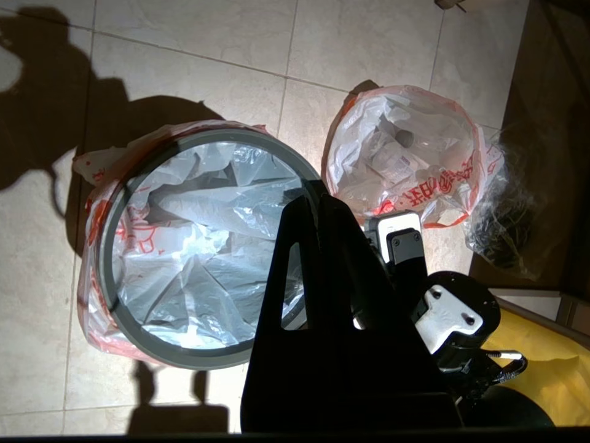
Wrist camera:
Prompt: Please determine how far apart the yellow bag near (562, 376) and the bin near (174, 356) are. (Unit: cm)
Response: Approximately 68.6 centimetres

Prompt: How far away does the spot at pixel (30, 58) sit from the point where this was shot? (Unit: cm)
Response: Approximately 56.0 centimetres

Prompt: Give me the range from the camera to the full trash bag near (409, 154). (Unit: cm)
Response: Approximately 72.0 centimetres

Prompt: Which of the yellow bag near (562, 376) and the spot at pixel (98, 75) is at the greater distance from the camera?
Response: The yellow bag near (562, 376)

